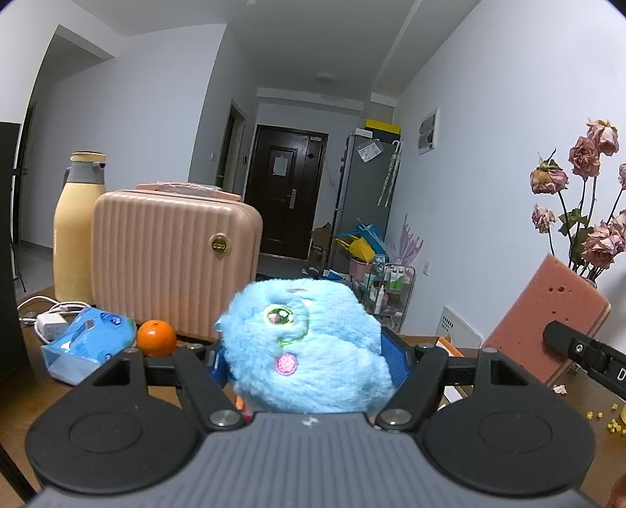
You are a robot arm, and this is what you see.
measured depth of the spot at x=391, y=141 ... 9.5ft
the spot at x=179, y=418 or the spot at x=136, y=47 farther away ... the spot at x=136, y=47
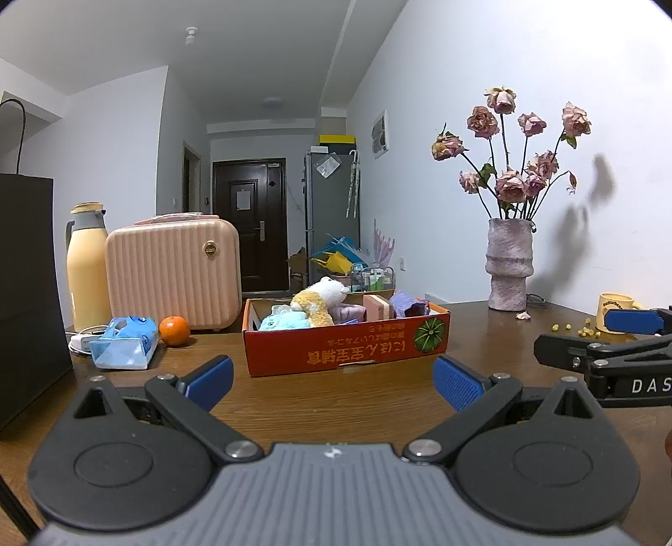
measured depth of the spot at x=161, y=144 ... 8.1ft
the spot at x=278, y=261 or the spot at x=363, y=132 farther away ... the spot at x=278, y=261
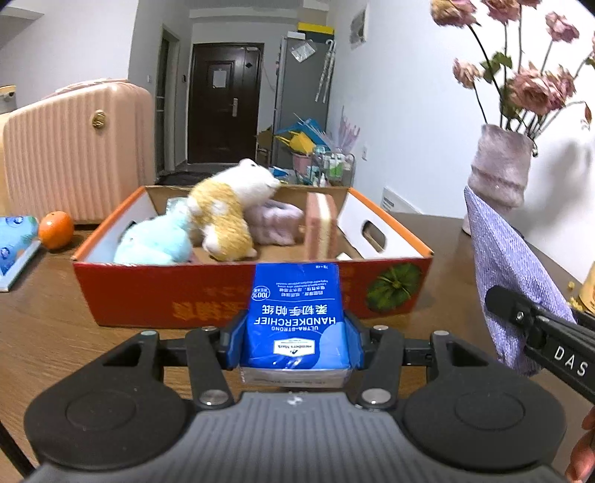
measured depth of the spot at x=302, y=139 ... 8.0ft
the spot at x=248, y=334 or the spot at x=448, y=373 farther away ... the spot at x=248, y=334
